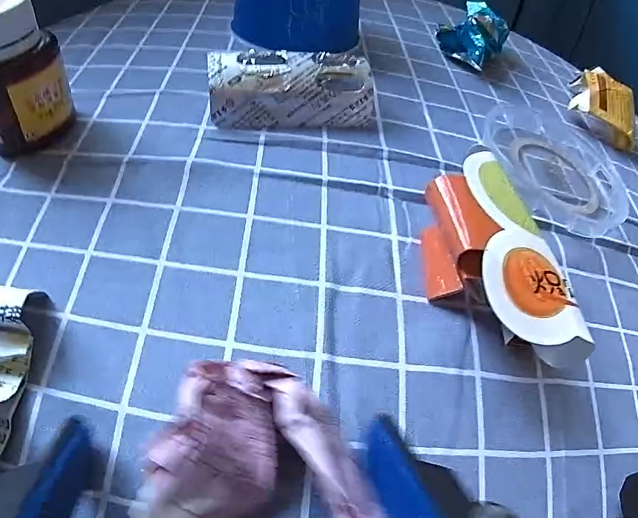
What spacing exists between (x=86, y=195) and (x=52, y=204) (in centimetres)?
1.4

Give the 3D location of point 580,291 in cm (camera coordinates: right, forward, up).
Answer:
(11.4, 17.3, -1.0)

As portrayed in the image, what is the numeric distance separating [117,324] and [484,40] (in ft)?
0.887

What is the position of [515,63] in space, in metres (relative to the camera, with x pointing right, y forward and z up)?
(0.155, 0.305, 0.150)

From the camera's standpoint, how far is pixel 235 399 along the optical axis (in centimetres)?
10.5

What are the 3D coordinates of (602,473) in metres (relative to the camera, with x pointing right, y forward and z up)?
(0.105, 0.126, -0.069)

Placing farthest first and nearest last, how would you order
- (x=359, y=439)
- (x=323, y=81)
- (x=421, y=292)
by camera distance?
1. (x=323, y=81)
2. (x=421, y=292)
3. (x=359, y=439)

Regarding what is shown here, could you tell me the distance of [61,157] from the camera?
0.564 ft

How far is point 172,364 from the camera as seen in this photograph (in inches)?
4.95

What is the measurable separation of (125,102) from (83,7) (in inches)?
9.57

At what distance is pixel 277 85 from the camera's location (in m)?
0.192

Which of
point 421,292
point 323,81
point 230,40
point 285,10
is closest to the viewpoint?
point 421,292

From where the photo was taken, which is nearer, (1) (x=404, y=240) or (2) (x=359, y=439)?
(2) (x=359, y=439)

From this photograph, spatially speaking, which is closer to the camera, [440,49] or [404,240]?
[404,240]

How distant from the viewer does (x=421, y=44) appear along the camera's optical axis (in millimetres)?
286

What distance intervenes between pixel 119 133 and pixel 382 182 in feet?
0.381

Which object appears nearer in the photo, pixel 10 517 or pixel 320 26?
pixel 10 517

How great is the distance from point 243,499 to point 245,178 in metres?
0.121

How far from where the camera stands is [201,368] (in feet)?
0.365

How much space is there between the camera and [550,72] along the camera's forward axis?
0.314 meters

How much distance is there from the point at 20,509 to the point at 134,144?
156mm

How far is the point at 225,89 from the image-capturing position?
0.610 feet

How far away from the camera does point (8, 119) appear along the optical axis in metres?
0.152
